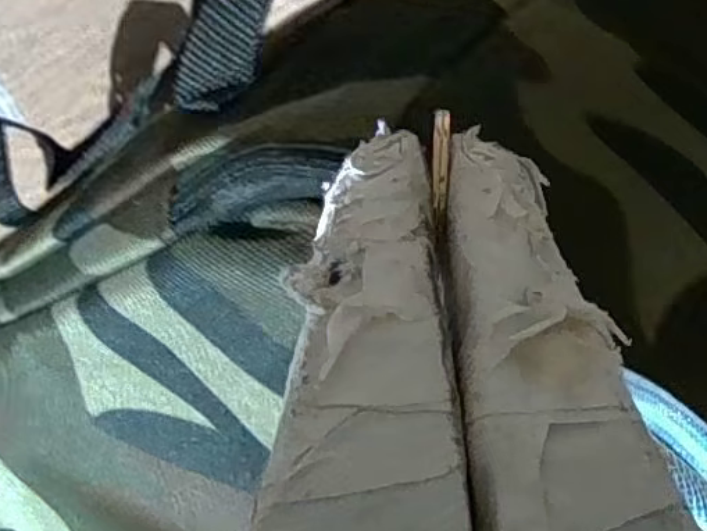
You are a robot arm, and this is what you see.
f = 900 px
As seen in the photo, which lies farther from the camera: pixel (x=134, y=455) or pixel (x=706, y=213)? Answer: Pixel (x=134, y=455).
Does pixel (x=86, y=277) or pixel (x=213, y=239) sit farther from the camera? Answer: Pixel (x=86, y=277).
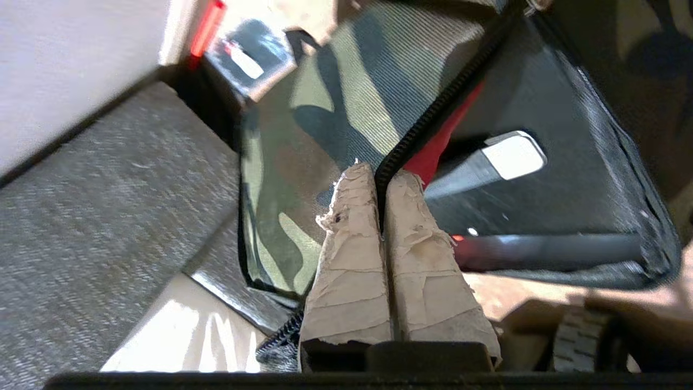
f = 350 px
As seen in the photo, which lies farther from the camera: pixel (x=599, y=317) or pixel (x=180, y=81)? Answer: Pixel (x=180, y=81).
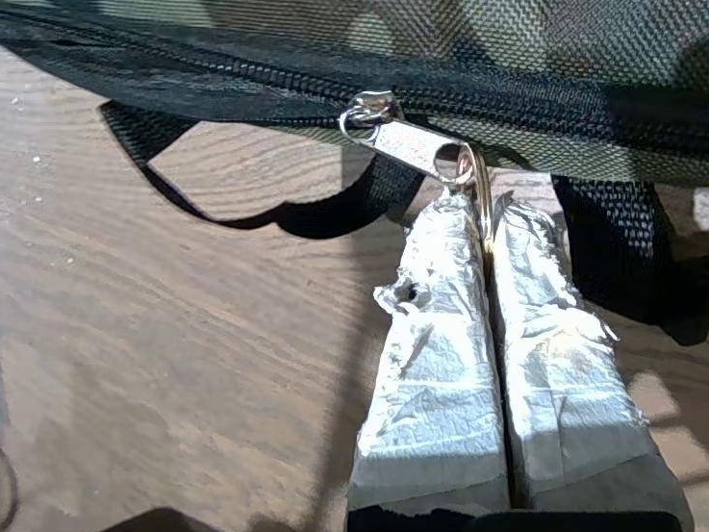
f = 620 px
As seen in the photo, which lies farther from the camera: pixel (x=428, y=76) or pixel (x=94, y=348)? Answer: Pixel (x=94, y=348).
